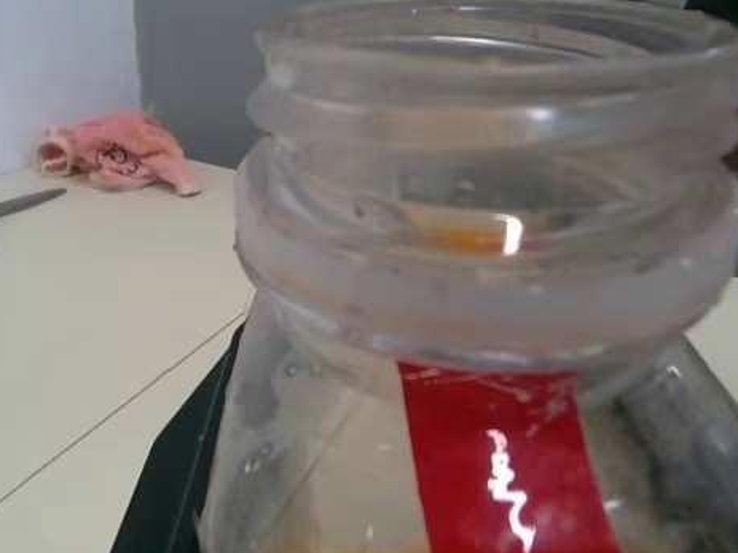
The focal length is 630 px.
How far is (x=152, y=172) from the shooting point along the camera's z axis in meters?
0.675

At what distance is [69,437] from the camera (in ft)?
1.109

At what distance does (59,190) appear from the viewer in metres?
0.652

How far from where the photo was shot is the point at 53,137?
68.2 cm

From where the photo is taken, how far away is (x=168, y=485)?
66 millimetres

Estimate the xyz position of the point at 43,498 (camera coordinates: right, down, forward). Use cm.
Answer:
(-15.5, 10.6, 30.2)

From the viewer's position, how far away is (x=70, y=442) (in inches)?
13.18

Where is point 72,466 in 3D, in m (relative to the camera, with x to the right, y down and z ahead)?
(-0.150, 0.096, 0.320)

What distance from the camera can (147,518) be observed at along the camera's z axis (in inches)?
2.51

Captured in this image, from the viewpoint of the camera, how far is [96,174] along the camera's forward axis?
0.667 metres

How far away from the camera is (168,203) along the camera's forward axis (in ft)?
2.149
